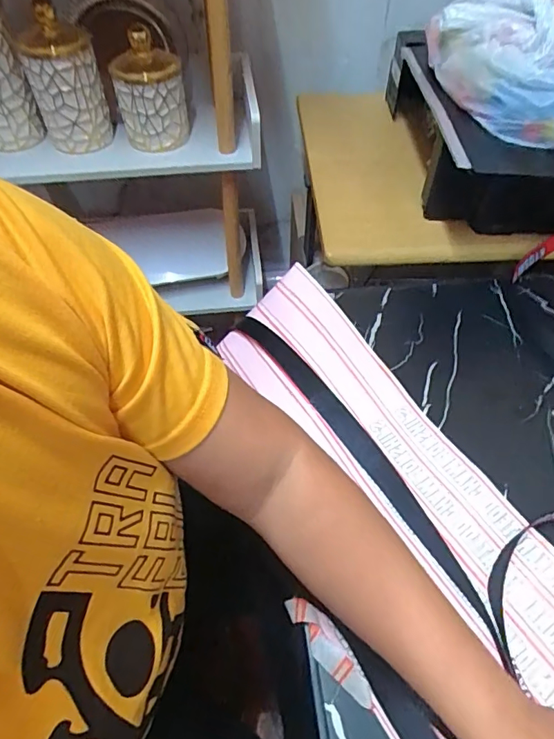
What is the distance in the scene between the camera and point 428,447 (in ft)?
1.647

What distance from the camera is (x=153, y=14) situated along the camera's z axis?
0.918 m

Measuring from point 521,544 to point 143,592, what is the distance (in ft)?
1.071

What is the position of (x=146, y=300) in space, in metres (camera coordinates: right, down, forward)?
(-0.074, -0.039, 0.281)

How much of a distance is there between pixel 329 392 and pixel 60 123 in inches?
25.41

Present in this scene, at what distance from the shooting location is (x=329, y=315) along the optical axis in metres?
0.585

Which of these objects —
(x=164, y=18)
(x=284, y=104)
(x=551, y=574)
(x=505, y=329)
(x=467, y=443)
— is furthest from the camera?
(x=284, y=104)

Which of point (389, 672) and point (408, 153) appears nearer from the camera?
point (389, 672)

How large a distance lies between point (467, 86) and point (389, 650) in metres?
0.614

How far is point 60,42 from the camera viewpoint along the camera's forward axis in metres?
0.749

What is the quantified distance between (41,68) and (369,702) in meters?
0.895

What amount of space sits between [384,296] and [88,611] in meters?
0.487

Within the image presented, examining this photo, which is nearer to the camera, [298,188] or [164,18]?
[164,18]

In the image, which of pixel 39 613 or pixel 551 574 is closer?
pixel 39 613

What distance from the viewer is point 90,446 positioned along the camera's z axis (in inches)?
9.88

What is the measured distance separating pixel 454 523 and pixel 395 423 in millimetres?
111

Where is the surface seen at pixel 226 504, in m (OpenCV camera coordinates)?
(-0.037, 0.098, 0.361)

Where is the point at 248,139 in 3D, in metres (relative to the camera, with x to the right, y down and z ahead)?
(-0.047, -0.376, 0.810)

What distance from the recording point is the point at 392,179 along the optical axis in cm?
76.5

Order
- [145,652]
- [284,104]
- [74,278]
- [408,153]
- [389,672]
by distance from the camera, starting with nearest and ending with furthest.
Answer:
1. [74,278]
2. [145,652]
3. [389,672]
4. [408,153]
5. [284,104]

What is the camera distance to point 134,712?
29.2cm

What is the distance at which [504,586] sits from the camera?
1.386 feet

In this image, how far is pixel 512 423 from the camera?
0.530m
